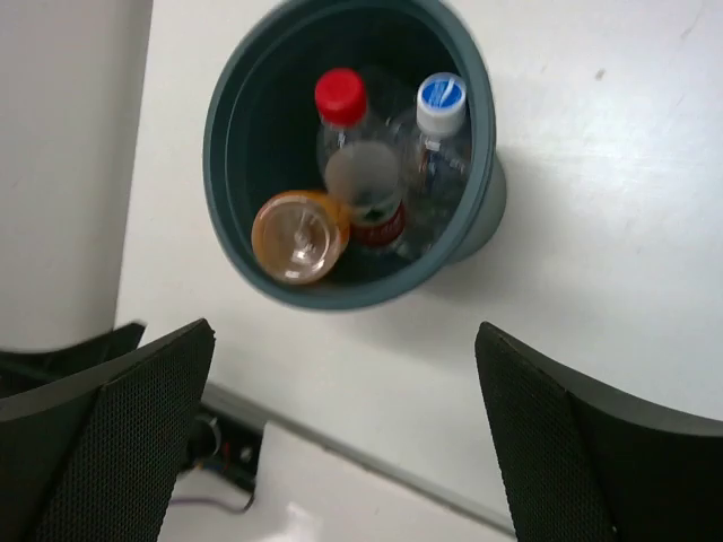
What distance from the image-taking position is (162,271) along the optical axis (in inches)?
29.48

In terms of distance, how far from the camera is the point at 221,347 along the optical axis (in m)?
0.689

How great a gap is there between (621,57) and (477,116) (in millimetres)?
283

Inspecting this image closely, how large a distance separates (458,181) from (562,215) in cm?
20.0

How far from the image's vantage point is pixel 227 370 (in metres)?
0.687

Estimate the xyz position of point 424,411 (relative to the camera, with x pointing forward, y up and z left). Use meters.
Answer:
(0.536, -0.162, -0.076)

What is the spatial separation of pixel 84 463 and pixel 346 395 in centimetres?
52.1

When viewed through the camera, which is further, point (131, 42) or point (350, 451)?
point (131, 42)

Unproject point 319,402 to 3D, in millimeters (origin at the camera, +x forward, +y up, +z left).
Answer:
(607, -171, 59)

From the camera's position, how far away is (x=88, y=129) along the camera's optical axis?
74.0cm

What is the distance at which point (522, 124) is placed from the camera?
18.62 inches

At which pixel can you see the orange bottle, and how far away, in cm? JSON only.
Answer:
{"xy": [298, 235], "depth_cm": 30.9}

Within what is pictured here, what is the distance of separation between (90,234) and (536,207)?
2.440ft

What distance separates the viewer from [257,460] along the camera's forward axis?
652mm

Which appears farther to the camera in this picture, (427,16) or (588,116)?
(588,116)

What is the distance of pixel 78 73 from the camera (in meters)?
0.705

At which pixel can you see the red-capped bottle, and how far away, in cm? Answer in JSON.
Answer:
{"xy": [353, 158], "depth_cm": 30.3}

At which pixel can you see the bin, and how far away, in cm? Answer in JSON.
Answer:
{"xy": [482, 136], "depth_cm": 25.4}

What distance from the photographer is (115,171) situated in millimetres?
798

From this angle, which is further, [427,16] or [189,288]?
[189,288]
